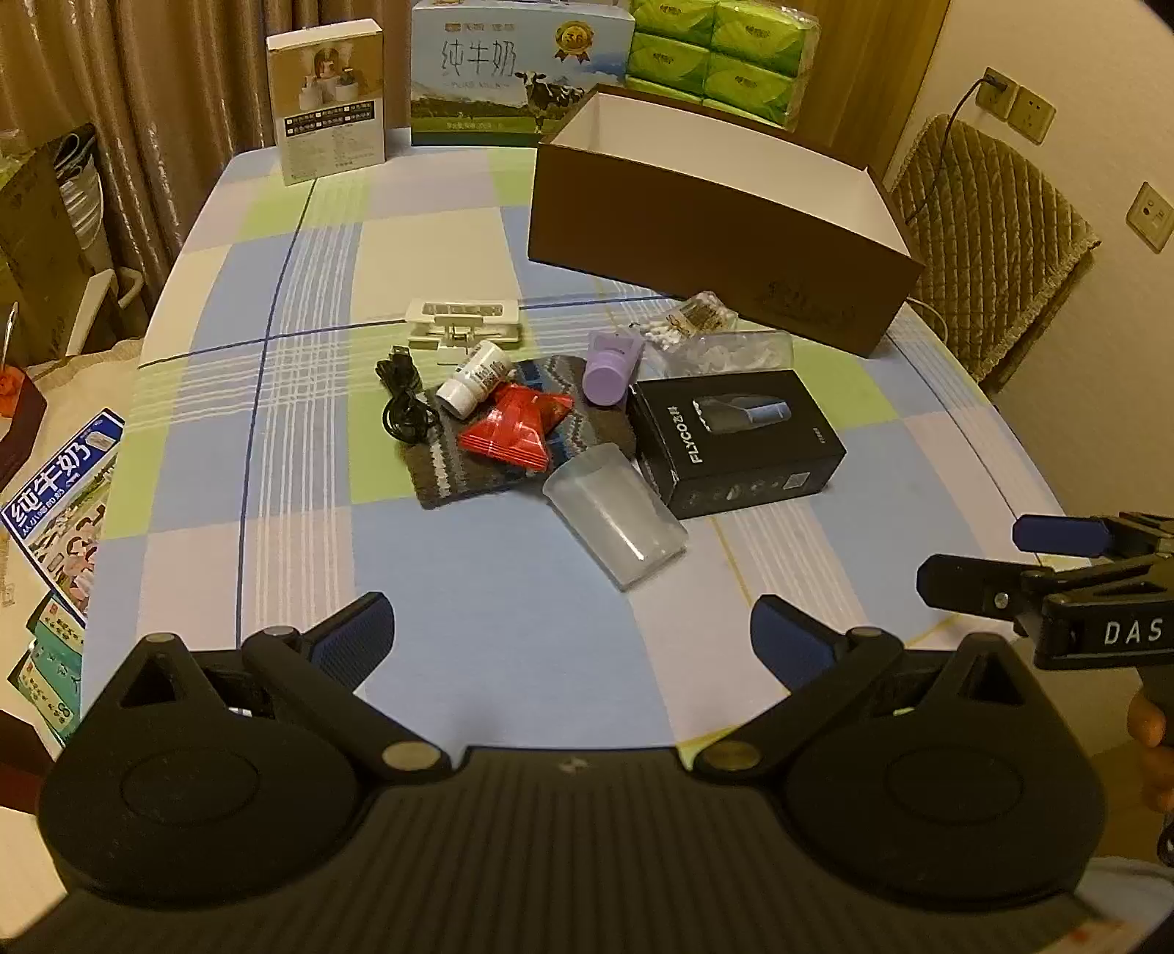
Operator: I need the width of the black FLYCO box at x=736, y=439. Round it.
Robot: The true width of the black FLYCO box at x=736, y=439 is 9 centimeters.
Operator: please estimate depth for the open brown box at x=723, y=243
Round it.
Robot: The camera is separated from the open brown box at x=723, y=243 by 42 centimeters.
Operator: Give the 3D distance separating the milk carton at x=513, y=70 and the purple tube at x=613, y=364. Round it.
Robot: The distance separating the milk carton at x=513, y=70 and the purple tube at x=613, y=364 is roughly 48 centimeters.
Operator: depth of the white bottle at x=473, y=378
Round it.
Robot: The white bottle at x=473, y=378 is at a depth of 33 centimeters.
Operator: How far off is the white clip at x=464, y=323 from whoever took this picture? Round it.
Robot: The white clip at x=464, y=323 has a depth from the camera of 38 centimeters.
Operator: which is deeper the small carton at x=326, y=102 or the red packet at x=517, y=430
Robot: Of the small carton at x=326, y=102 and the red packet at x=517, y=430, the camera is farther from the small carton.
